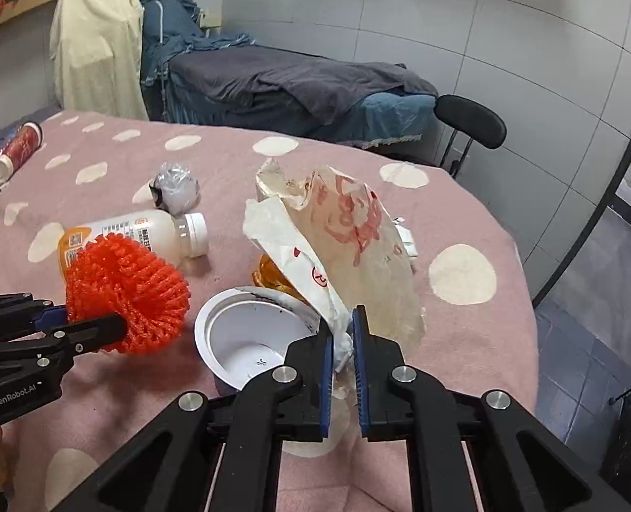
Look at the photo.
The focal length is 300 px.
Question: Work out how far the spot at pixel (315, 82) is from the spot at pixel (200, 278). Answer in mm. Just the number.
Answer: 709

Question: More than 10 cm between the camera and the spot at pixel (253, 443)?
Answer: No

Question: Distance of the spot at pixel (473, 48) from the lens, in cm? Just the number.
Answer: 87.0

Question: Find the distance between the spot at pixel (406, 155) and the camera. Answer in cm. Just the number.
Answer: 117.0

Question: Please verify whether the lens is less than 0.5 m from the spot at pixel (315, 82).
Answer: No

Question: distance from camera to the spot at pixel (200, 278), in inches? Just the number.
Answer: 10.7

